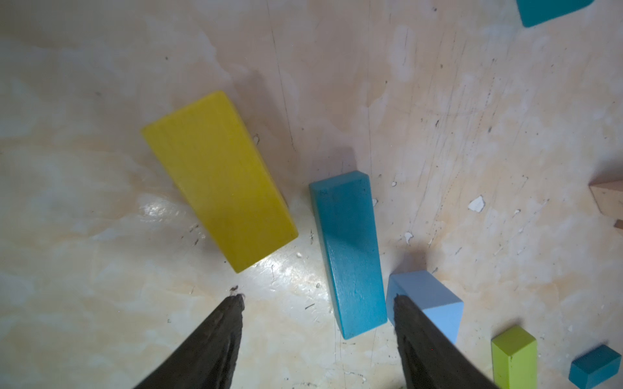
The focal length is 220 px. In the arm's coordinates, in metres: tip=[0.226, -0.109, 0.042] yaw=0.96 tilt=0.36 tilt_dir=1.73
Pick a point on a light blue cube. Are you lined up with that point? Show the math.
Light blue cube: at (434, 303)
Going straight down, the gripper lands at: (298, 266)
Error right in the picture ≈ 0.071 m
Error up in the picture ≈ -0.018 m
Picture right, in the arm's axes = (cos(yaw), sin(yaw)) = (cos(0.96), sin(0.96)) = (0.574, 0.819)
Picture up, in the arm's axes = (-sin(yaw), cos(yaw)) = (-0.819, 0.574)
Move = error right · picture right + error up · picture up = 0.071 · (0.574, 0.819) + (-0.018) · (-0.819, 0.574) = (0.055, 0.048) m
New position = tip + move = (0.226, -0.109) + (0.055, 0.048) = (0.281, -0.061) m
Distance to move = √(0.055² + 0.048²) = 0.073 m
Lined up (within 0.02 m)? 0.073 ≥ 0.02, so no
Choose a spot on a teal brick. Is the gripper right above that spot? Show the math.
Teal brick: at (350, 256)
Going straight down, the gripper lands at: (298, 266)
Error right in the picture ≈ 0.024 m
Error up in the picture ≈ 0.011 m
Picture right, in the arm's axes = (cos(yaw), sin(yaw)) = (cos(0.96), sin(0.96)) = (0.574, 0.819)
Picture up, in the arm's axes = (-sin(yaw), cos(yaw)) = (-0.819, 0.574)
Move = error right · picture right + error up · picture up = 0.024 · (0.574, 0.819) + 0.011 · (-0.819, 0.574) = (0.005, 0.026) m
New position = tip + move = (0.226, -0.109) + (0.005, 0.026) = (0.231, -0.083) m
Distance to move = √(0.005² + 0.026²) = 0.026 m
Lined up (within 0.02 m)? 0.026 ≥ 0.02, so no
